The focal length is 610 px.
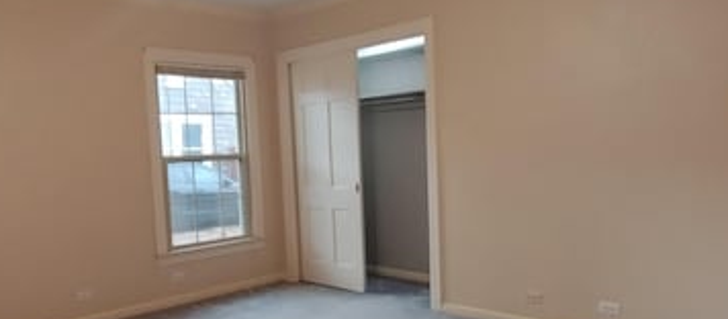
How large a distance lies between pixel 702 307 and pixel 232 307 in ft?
9.74

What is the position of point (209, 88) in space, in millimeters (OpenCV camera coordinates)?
(-1257, -568, 4908)

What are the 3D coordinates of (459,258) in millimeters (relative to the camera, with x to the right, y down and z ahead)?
(637, 684, 4243)

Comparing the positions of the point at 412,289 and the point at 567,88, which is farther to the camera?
the point at 412,289

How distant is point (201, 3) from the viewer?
472 centimetres

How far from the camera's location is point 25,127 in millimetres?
3780

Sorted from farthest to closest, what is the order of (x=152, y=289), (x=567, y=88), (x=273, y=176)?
(x=273, y=176) > (x=152, y=289) > (x=567, y=88)

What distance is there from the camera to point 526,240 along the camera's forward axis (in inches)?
154

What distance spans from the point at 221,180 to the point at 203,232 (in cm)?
45

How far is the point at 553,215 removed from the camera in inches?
149

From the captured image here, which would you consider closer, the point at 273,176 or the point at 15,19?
the point at 15,19

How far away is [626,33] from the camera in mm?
3466

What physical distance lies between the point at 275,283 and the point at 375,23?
2.33 metres

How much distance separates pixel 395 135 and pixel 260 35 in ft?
4.76

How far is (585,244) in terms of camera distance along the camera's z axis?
3672 mm

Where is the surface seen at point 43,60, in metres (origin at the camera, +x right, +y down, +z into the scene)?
(-2.10, -0.65, 3.88)

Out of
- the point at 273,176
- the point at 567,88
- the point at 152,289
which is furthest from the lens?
the point at 273,176

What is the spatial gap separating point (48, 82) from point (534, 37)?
3081 millimetres

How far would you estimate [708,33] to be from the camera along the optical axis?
3.22 meters

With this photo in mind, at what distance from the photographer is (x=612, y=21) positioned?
138 inches

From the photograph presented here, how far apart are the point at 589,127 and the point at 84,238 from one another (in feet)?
10.8

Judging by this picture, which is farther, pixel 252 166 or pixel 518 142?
pixel 252 166

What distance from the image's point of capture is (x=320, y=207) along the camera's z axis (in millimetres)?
5164
